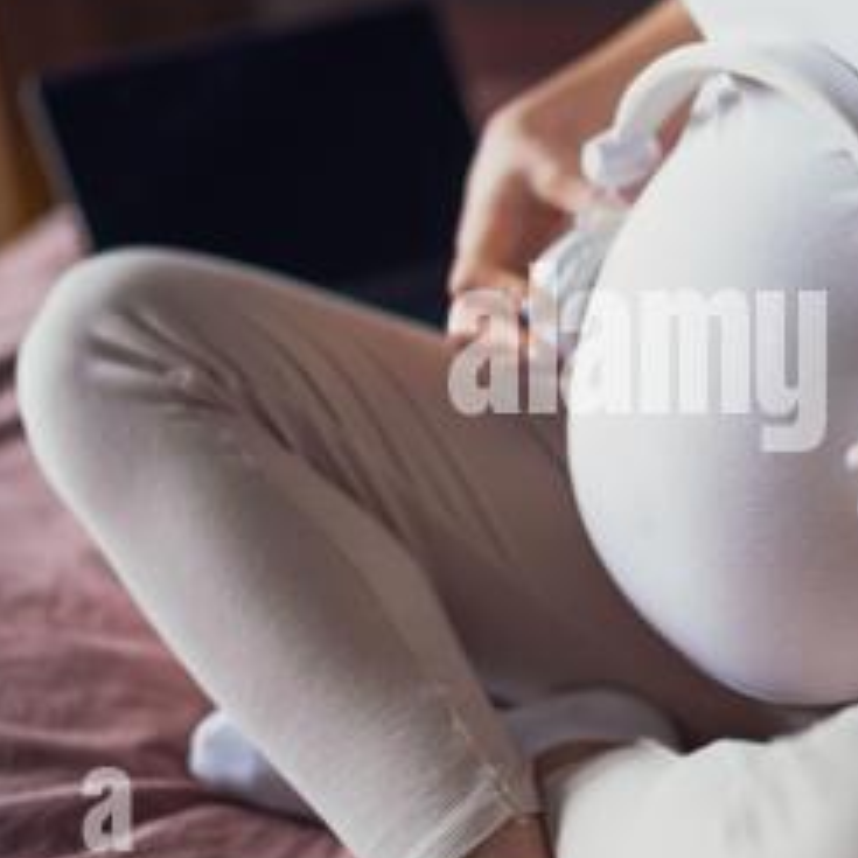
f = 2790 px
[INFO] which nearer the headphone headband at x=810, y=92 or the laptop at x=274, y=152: The headphone headband
